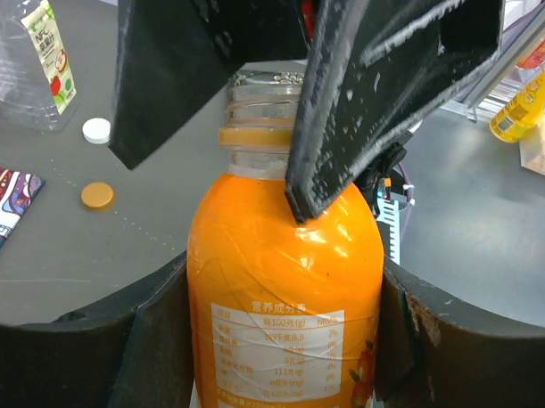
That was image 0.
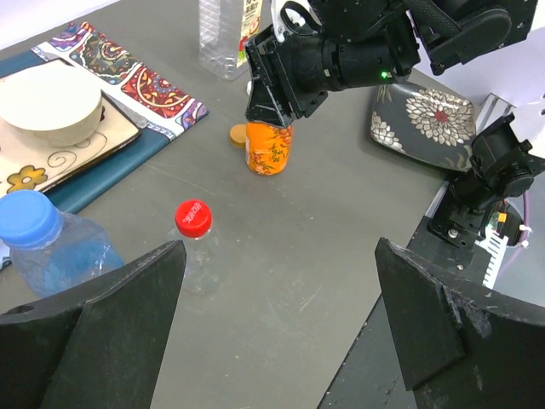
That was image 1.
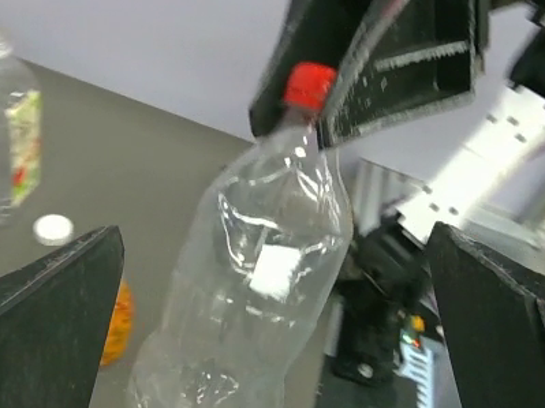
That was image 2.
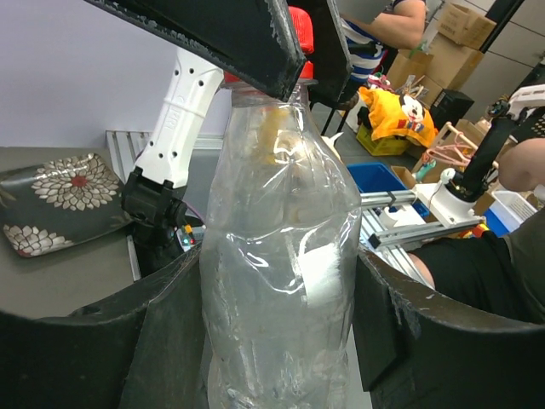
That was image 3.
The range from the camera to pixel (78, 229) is 536mm.
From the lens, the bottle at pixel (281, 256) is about 100mm away.
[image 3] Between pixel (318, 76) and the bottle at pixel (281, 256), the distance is 58mm.
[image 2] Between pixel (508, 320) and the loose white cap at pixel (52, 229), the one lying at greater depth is the loose white cap at pixel (52, 229).
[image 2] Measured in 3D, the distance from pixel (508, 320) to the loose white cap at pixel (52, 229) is 615mm.
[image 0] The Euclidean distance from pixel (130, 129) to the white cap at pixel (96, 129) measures 439mm.
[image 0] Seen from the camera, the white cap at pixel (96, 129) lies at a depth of 512mm.
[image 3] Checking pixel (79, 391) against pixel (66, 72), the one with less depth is pixel (79, 391).
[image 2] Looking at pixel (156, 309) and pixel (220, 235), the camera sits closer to pixel (220, 235).
